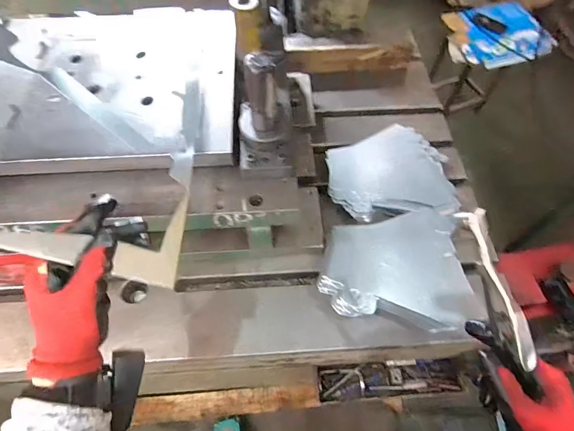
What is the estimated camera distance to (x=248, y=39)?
0.584m

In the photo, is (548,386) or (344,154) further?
(344,154)

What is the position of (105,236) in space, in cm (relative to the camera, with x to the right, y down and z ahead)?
(-17.0, 1.9, 34.9)

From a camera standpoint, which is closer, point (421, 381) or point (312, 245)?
point (312, 245)

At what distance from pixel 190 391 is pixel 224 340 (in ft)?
2.299

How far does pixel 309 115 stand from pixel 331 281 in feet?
1.192

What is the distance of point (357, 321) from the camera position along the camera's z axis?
58.7 cm

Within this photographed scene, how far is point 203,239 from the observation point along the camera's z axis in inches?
24.91

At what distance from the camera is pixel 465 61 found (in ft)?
6.201

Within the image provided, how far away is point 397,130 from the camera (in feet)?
2.603

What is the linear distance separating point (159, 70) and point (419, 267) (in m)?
0.531

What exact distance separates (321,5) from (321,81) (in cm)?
20.8

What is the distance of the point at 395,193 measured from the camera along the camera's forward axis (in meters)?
0.720

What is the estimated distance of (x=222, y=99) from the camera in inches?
22.30

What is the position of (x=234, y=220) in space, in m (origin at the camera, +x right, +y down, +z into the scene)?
(-0.075, 0.006, 0.531)

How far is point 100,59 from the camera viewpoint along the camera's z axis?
0.621 m

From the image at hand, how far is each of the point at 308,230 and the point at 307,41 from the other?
58.0 centimetres

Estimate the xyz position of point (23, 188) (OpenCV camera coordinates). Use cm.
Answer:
(-37.1, -3.9, 52.2)

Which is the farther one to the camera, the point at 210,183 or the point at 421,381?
the point at 421,381

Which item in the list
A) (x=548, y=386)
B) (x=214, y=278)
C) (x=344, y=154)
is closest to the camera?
(x=548, y=386)

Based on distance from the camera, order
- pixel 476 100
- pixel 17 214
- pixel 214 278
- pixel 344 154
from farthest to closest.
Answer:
pixel 476 100
pixel 344 154
pixel 214 278
pixel 17 214

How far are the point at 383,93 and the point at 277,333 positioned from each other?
0.633 m

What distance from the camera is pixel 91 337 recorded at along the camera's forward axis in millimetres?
317
